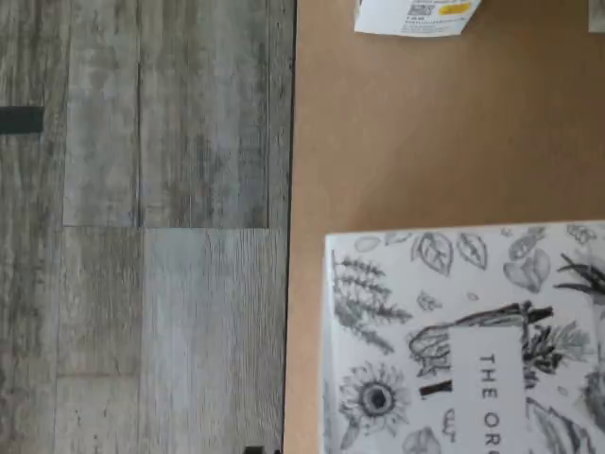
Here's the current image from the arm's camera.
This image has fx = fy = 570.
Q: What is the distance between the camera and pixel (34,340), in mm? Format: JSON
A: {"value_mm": 371}
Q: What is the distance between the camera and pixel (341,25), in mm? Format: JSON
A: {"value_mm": 312}
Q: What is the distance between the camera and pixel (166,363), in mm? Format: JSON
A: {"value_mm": 371}
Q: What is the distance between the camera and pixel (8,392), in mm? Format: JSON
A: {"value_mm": 369}
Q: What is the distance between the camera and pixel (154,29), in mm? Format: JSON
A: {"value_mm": 387}
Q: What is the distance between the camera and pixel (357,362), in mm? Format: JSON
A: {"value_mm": 121}
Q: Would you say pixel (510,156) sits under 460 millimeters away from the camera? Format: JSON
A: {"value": true}
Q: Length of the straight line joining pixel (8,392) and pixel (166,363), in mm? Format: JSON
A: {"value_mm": 102}
